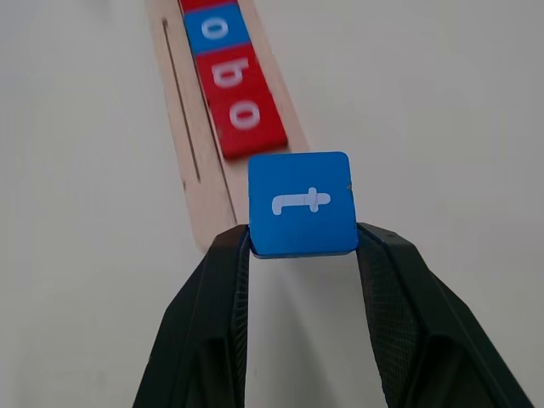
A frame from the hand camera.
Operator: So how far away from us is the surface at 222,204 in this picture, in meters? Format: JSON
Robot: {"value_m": 0.16}
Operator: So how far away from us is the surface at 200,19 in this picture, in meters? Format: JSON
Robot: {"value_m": 0.19}
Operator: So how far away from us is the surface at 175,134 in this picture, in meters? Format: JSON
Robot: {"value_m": 0.18}
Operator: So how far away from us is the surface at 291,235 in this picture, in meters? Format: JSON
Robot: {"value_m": 0.09}
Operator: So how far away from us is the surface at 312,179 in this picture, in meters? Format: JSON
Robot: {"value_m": 0.10}
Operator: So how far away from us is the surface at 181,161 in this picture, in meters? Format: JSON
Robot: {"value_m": 0.17}
